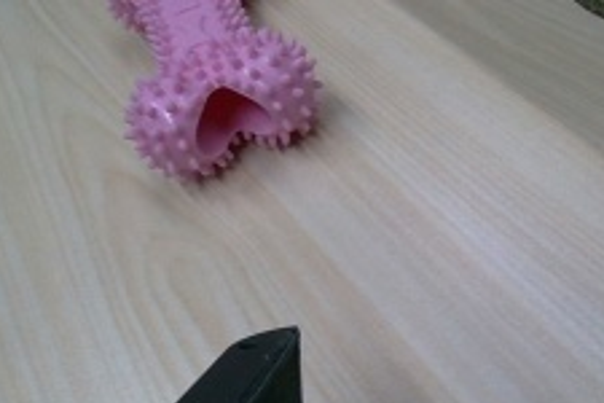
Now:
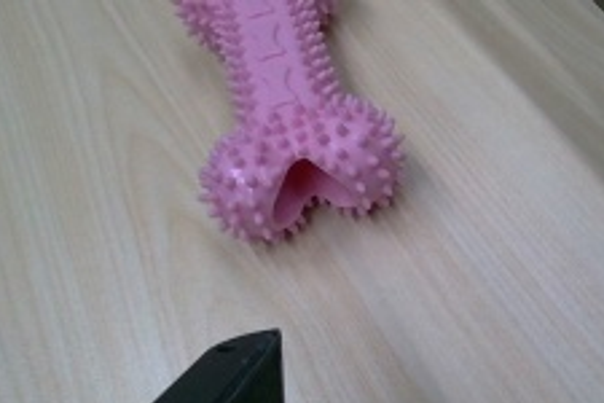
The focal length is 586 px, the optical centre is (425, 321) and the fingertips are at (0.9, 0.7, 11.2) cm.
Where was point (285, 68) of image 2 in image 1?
[200, 16]
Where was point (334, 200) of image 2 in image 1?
[257, 130]
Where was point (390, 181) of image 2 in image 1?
[307, 101]
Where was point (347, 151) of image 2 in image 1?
[259, 71]
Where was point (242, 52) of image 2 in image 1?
[161, 10]
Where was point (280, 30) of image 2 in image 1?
out of view
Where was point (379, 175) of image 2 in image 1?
[295, 94]
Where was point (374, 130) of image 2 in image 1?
[284, 51]
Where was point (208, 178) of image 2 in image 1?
[131, 114]
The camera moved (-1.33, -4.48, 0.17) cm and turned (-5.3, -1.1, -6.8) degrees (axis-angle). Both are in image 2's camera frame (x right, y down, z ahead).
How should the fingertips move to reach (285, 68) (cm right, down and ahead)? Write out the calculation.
Same point in image 1: (200, 16)
Lens distortion: small
Corrected for the turn = (200, 16) rotated by (5.3, 1.1, 6.8) degrees = (243, -80)
Disparity in y = -80 - 68 = -148 px
Pixels from centre = -80 - 321 = -401 px
Depth = (focal length · move down - pixels from centre · move ahead) / disparity = (586 · (-4.48) - (-401) · 0.17) / (-148) = (-2625.28 - (-68.17)) / (-148) = -2557.11 / (-148) = 17.3 cm
Right of the camera = (x - centre x) · depth / focal length = (285 - 425) · 17.3 / 586 = -4.1 cm
Down from the camera = (y - centre y) · depth / focal length = (68 - 321) · 17.3 / 586 = -7.5 cm
From the fingertips = (right, down, depth) - fingertips = (-4.1, -7.5, 17.3) - (0.9, 0.7, 11.2) = (-5.0, -8.2, 6.1) cm
Between the fingers? no
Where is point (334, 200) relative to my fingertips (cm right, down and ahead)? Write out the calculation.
Same point in image 1: (257, 130)
Lens distortion: small
Corrected for the turn = (257, 130) rotated by (5.3, 1.1, 6.8) degrees = (291, 50)
Disparity in y = 50 - 200 = -150 px
Pixels from centre = 50 - 321 = -271 px
Depth = (focal length · move down - pixels from centre · move ahead) / disparity = (586 · (-4.48) - (-271) · 0.17) / (-150) = (-2625.28 - (-46.07)) / (-150) = -2579.21 / (-150) = 17.2 cm
Right of the camera = (x - centre x) · depth / focal length = (334 - 425) · 17.2 / 586 = -2.7 cm
Down from the camera = (y - centre y) · depth / focal length = (200 - 321) · 17.2 / 586 = -3.6 cm
From the fingertips = (right, down, depth) - fingertips = (-2.7, -3.6, 17.2) - (0.9, 0.7, 11.2) = (-3.6, -4.3, 6.0) cm
Between the fingers? no
